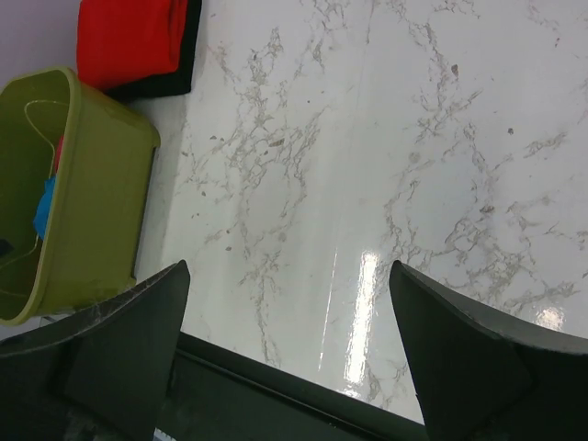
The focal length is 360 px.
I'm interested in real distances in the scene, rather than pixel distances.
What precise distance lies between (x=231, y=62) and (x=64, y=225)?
35.0cm

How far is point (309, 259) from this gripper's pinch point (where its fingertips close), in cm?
31.1

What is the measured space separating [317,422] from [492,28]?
0.484 metres

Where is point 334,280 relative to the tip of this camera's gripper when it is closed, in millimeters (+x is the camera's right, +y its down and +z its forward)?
(54, 51, 288)

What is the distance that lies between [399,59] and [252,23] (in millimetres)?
264

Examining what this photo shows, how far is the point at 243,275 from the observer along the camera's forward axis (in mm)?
507

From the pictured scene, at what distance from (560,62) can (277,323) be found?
0.421 meters

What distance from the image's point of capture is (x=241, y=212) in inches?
20.66

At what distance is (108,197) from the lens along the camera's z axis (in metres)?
0.550

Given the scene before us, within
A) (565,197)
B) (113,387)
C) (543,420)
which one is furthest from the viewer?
(565,197)

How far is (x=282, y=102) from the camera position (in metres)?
0.515

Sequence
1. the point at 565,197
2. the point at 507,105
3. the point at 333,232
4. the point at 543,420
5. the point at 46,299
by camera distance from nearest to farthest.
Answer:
the point at 543,420
the point at 565,197
the point at 507,105
the point at 333,232
the point at 46,299

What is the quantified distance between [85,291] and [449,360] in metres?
0.571

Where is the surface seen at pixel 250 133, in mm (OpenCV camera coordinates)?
(-63, -131, 538)

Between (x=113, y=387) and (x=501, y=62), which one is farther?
(x=501, y=62)

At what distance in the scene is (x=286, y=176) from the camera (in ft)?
1.619

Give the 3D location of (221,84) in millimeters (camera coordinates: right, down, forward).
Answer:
(-115, -224, 584)

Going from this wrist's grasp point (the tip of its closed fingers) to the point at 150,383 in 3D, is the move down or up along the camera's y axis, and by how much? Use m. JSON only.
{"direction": "down", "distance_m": 0.029}

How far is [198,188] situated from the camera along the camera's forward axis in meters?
0.576

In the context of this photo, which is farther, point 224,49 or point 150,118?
point 150,118

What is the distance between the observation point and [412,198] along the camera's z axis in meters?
0.403

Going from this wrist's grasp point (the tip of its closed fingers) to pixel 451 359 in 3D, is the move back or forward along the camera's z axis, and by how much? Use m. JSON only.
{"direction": "back", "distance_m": 0.056}

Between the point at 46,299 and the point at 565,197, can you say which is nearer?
the point at 565,197

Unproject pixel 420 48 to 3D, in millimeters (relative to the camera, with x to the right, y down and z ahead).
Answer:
(152, -205, 422)

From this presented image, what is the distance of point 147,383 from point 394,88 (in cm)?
42.1

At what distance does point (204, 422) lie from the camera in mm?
500

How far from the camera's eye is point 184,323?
551mm
